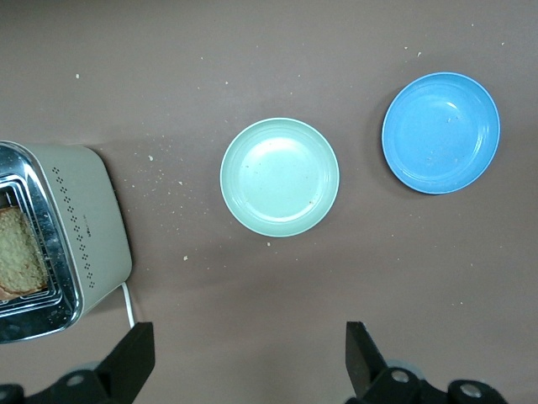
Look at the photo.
### quick check: the bread slice left or right of the tool tip
Left.

### Compute the depth of the toaster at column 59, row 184 in camera coordinates.
16.3 in.

### Is the toaster positioned to the left or right of the gripper in this frame?
Left.

### Up or down, in the image from the gripper's camera, to point the fingers at the toaster?
Up.

### Going 3.7 in along the direction the fingers point: short of the bread slice still?
Yes.

